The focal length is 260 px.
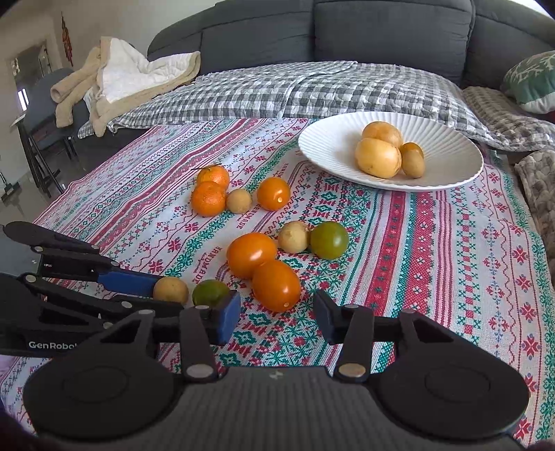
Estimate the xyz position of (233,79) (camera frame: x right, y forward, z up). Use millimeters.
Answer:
(-108, 578, 406)

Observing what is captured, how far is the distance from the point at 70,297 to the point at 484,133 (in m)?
0.473

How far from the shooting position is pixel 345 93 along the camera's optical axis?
15.30 inches

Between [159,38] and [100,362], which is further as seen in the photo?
[159,38]

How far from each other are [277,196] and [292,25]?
37.97 inches

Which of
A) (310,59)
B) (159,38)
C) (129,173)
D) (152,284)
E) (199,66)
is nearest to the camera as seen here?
(152,284)

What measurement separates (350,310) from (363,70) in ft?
2.520

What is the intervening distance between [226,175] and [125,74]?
52.04 inches

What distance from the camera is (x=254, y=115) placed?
18.37 inches

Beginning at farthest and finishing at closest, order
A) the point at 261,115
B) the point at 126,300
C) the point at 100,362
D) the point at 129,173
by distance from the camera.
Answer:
the point at 261,115 → the point at 129,173 → the point at 126,300 → the point at 100,362

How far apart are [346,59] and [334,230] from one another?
0.840 metres

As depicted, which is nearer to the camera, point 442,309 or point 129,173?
point 442,309

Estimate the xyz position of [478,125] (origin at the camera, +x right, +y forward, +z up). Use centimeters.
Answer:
(30.9, 27.4, 16.7)

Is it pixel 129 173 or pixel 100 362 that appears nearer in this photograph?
pixel 100 362

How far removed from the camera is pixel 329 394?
4.7 cm

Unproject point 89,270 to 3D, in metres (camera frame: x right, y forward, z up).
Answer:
(-0.133, 0.149, -0.025)

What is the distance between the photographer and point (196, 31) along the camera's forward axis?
3.257 feet

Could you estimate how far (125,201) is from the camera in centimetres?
31.6

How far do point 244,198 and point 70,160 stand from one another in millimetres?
2872

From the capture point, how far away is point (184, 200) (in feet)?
0.942

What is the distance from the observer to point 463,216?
0.186 m

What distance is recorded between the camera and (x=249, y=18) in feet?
2.763

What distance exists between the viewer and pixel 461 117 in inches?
11.15
